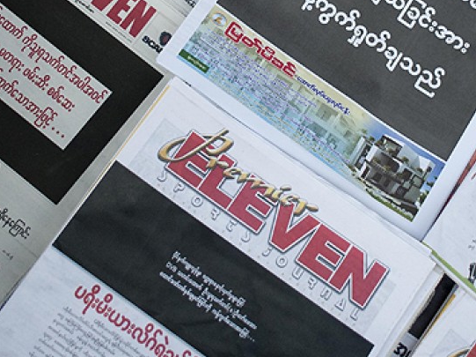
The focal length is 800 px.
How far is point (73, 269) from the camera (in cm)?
60.1
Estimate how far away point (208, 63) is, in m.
0.655
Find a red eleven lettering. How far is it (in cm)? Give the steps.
Pixel: (273, 207)
Edges: (170, 141), (377, 288)
Apparent span = √((377 − 170)² + (288 − 141)²) = 254 px
Real span ≈ 20.0 cm
Depth = focal length × real span ÷ apparent span = 800 × 20.0 ÷ 254 = 63.0 cm
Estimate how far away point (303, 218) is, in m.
0.633
